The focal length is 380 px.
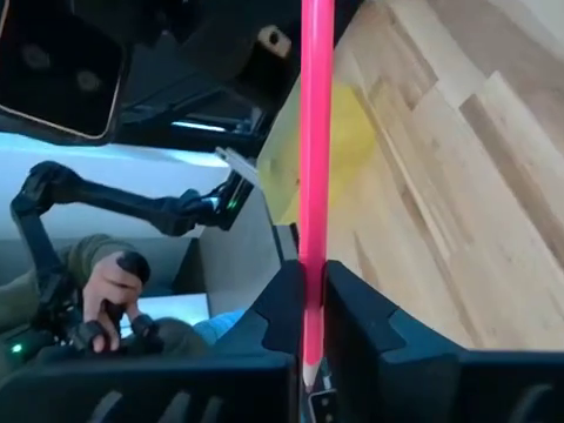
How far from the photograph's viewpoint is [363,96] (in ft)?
1.56

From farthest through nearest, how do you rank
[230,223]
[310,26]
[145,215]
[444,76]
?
1. [230,223]
2. [145,215]
3. [444,76]
4. [310,26]

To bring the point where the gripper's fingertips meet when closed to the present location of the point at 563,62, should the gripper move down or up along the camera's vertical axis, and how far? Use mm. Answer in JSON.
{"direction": "up", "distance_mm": 127}

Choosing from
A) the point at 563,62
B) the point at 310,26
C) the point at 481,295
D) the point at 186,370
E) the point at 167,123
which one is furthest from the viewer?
the point at 167,123

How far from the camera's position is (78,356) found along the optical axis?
463mm

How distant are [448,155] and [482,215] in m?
0.07

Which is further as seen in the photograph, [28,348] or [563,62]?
[28,348]

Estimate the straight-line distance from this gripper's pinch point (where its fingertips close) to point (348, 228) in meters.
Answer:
0.40

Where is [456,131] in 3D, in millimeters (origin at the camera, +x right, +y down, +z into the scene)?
(162, -75, 354)

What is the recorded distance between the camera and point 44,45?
0.14 meters

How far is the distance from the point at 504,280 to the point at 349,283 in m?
0.28

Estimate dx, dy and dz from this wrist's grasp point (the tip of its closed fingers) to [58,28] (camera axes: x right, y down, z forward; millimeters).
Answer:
(-95, -88, 34)

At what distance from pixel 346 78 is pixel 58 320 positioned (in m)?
0.56

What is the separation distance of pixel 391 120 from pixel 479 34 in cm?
12.1

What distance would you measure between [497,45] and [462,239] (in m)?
0.17

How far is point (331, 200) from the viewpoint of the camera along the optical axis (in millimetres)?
524

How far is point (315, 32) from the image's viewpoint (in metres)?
0.09

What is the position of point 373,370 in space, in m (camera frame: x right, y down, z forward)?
(0.015, 0.026, 0.061)

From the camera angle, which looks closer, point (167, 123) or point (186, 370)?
point (186, 370)

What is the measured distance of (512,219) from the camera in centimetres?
30.5

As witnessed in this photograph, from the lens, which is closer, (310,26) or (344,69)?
(310,26)

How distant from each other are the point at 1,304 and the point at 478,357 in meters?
0.76

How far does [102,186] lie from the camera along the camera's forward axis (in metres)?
0.84

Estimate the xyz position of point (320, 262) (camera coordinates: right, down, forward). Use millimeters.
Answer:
(10, 13, 101)

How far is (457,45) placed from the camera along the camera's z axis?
0.35m

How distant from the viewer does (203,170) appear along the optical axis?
3.11m

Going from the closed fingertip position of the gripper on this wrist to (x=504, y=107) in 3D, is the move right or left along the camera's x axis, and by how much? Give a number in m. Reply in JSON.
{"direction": "right", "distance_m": 0.174}
